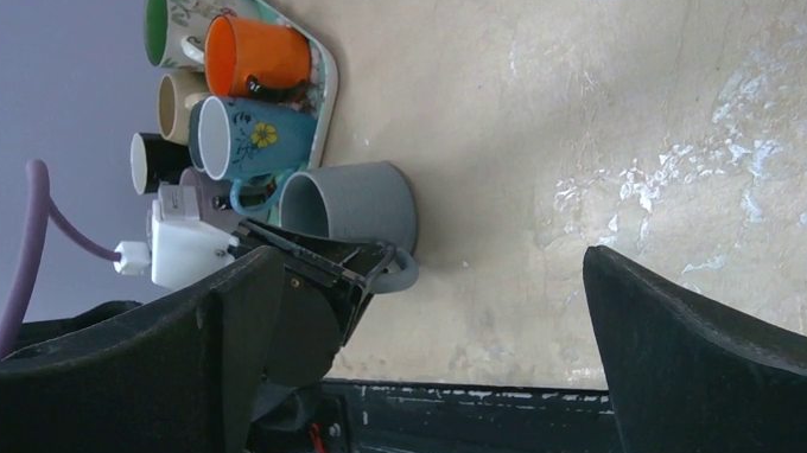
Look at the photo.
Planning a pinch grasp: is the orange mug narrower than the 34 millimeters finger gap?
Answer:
no
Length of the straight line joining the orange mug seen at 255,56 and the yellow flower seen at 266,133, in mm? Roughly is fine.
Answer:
79
